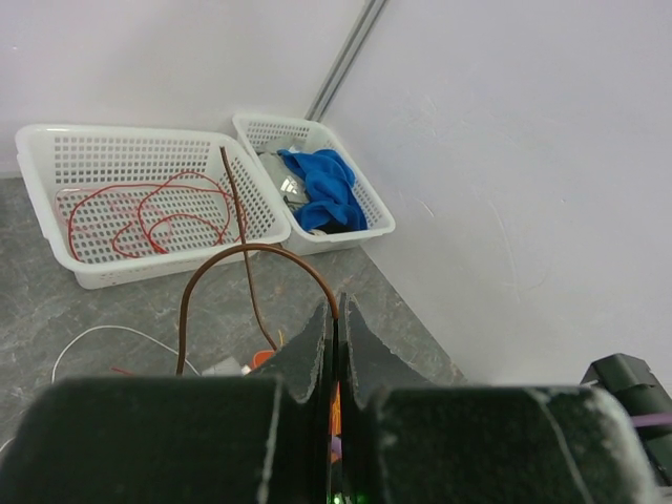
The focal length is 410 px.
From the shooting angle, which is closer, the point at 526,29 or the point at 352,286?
the point at 526,29

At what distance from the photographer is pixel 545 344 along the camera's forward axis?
769 millimetres

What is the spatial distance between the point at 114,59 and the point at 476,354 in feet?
2.764

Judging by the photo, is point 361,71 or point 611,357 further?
point 361,71

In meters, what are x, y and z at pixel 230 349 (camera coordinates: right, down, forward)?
(-0.171, 0.147, 0.629)

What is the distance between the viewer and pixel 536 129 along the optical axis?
695 mm

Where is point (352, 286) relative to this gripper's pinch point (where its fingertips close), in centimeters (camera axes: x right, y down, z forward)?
(2.3, 4.9, 70.3)

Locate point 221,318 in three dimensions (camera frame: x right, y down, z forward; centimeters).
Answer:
(-19.2, 10.4, 65.1)

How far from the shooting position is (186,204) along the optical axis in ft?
2.470

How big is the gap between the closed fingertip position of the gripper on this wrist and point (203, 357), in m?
0.510

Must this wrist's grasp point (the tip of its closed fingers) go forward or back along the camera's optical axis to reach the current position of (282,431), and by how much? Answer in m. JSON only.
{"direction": "back", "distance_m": 0.109}

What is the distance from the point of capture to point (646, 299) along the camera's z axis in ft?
2.126

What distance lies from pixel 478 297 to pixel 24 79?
0.831m

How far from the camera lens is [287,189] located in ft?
2.660

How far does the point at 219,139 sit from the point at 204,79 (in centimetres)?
10.6

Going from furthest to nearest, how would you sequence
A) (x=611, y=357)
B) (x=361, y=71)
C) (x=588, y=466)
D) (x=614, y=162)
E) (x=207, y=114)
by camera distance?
(x=361, y=71), (x=207, y=114), (x=614, y=162), (x=611, y=357), (x=588, y=466)

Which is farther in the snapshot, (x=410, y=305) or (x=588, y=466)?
(x=410, y=305)

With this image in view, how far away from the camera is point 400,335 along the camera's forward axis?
833mm

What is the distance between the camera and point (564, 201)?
692 millimetres

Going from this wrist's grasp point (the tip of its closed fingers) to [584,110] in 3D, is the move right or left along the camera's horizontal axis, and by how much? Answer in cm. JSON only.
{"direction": "right", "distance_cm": 38.5}

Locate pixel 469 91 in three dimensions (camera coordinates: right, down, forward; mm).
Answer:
(236, -298, 754)

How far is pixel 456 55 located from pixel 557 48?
174 mm

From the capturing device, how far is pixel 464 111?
0.770m

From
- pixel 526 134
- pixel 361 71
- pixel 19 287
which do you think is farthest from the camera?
pixel 361 71

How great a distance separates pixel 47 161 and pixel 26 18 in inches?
7.39

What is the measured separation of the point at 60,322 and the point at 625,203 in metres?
0.834

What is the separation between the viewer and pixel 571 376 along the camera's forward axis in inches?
29.56
